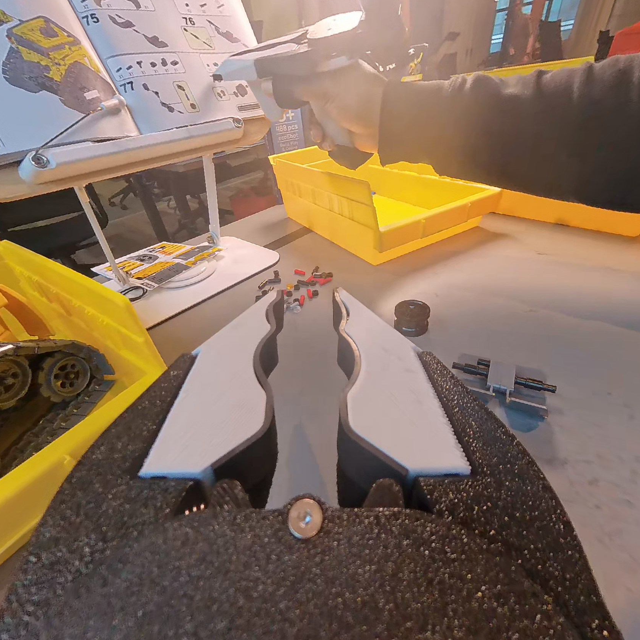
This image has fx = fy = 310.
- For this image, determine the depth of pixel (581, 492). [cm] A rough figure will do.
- Somewhere near 16 cm.
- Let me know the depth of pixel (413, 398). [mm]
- 80 mm, roughly.
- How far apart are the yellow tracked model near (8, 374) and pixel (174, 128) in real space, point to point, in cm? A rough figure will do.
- My estimate is 26 cm.
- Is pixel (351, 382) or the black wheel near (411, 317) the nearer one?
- Pixel (351, 382), I think.
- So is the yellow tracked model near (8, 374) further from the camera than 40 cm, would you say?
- No.
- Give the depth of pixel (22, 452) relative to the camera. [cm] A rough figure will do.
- It's 21 cm away.
